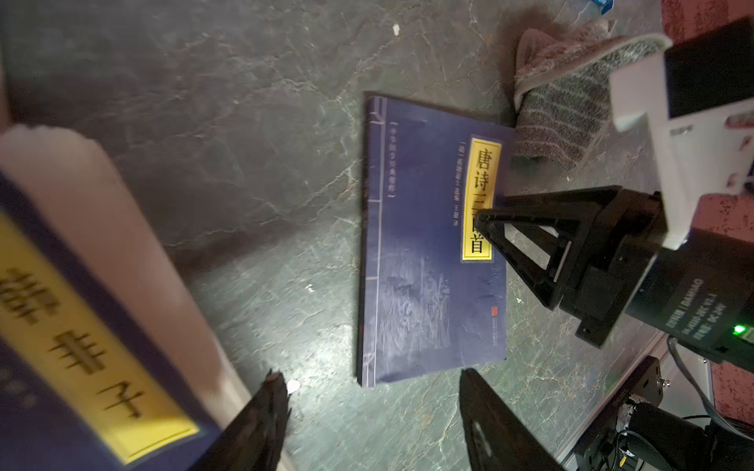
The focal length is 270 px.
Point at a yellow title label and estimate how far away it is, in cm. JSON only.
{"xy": [485, 149], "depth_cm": 22.3}
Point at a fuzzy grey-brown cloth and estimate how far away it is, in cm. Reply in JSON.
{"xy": [564, 69], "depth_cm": 20.7}
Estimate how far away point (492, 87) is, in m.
0.234
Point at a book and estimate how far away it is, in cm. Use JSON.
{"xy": [438, 156], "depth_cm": 20.2}
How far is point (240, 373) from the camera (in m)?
0.155
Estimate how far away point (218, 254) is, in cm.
14.9
